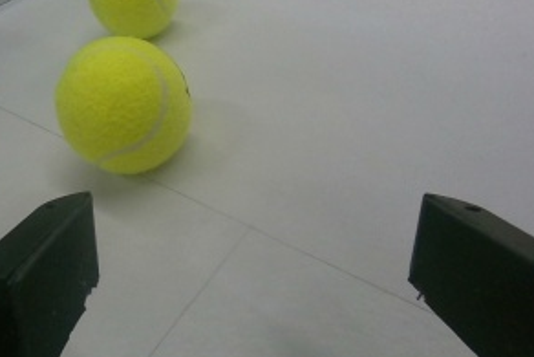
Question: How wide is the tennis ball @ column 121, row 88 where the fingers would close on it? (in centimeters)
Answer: 6.2 centimeters

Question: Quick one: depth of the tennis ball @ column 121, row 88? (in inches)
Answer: 6.8 inches

